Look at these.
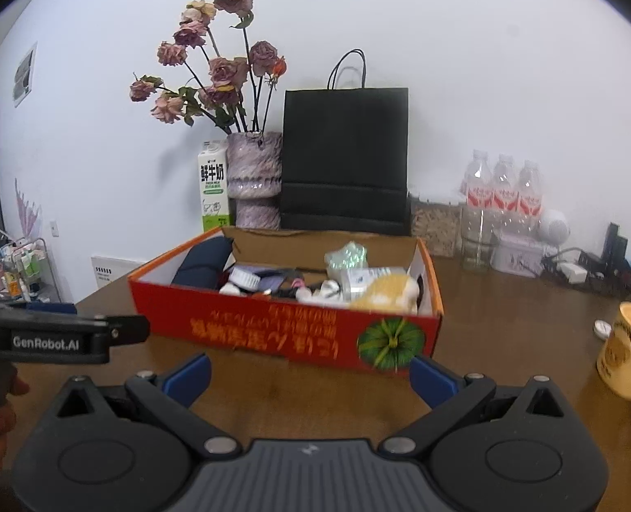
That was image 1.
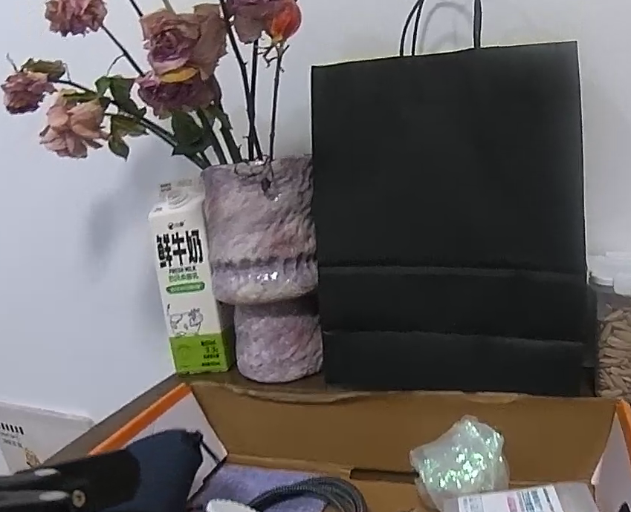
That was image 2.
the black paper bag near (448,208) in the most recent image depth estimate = 19.1 inches
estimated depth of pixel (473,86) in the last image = 18.1 inches
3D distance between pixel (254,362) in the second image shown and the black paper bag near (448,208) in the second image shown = 11.0 inches
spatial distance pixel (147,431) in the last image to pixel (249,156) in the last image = 11.7 inches
